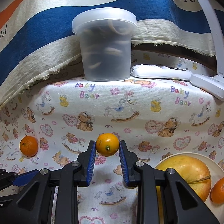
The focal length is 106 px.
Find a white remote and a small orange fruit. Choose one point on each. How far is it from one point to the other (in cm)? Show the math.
White remote: at (161, 73), depth: about 14.8 cm
Small orange fruit: at (107, 144), depth: about 10.5 cm
Offset across the image: about 13.3 cm
Depth offset = 14.8 - 10.5 = 4.3 cm
Straight-line distance = sqrt(offset across the image^2 + depth offset^2) = sqrt(13.3^2 + 4.3^2) = 14.0 cm
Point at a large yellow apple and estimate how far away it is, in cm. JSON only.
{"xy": [185, 172], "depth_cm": 7.8}
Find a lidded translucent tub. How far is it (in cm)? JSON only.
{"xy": [105, 46], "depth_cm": 11.7}
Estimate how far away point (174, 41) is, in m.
0.12
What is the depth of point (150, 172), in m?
0.06
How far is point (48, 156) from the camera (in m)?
0.19
